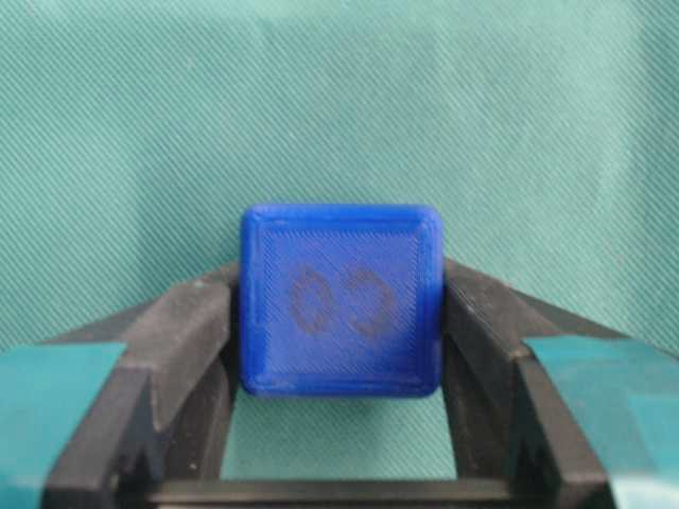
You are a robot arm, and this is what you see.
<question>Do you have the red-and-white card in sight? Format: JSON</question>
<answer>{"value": false}</answer>
